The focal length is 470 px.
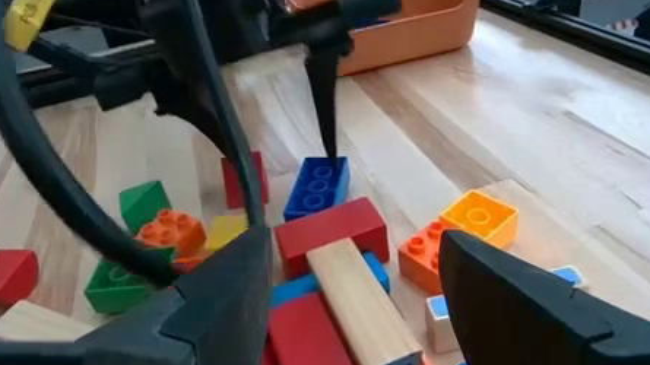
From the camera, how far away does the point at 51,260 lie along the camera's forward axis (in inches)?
12.91

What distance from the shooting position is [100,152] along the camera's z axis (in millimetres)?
451

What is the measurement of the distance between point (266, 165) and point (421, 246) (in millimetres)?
171

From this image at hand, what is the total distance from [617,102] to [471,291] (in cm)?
37.9

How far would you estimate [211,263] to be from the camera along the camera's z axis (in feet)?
0.273

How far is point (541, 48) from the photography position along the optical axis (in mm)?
495

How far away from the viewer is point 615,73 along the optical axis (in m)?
0.431

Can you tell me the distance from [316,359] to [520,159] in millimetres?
225

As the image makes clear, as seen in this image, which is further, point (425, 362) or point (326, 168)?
point (326, 168)

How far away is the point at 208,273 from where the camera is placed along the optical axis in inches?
3.08

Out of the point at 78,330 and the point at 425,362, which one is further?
the point at 78,330

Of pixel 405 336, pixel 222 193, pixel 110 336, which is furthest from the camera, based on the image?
pixel 222 193

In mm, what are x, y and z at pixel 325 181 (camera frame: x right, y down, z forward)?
(0, -1, 319)

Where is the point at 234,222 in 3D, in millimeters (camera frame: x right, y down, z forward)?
(-58, 25, 301)

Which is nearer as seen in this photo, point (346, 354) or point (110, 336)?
point (110, 336)

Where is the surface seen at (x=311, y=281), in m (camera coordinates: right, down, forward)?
(-0.007, 0.053, 0.257)

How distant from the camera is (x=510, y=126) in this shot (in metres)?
0.385

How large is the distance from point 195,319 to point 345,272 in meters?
0.171

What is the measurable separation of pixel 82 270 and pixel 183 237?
0.258 feet

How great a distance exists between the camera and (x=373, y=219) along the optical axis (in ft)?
0.889

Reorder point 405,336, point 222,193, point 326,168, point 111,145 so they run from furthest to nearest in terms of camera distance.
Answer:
point 111,145
point 222,193
point 326,168
point 405,336

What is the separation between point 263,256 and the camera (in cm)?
9.0

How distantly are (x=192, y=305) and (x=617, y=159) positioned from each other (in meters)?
0.347
